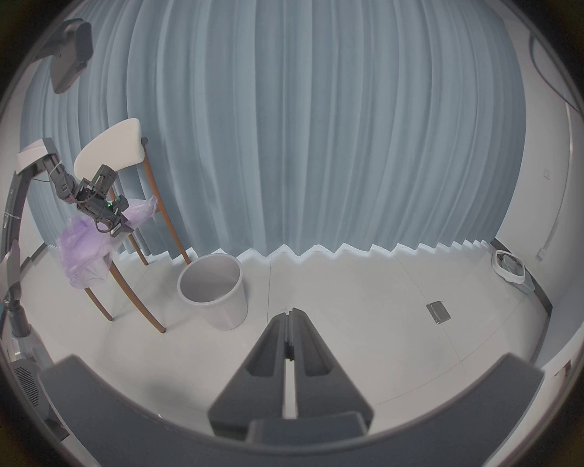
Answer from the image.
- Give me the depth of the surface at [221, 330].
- 52 cm
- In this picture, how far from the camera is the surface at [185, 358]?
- 41 cm
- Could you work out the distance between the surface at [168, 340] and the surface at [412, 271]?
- 121 cm
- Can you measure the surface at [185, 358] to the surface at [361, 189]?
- 102 cm
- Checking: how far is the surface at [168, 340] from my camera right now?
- 45 cm
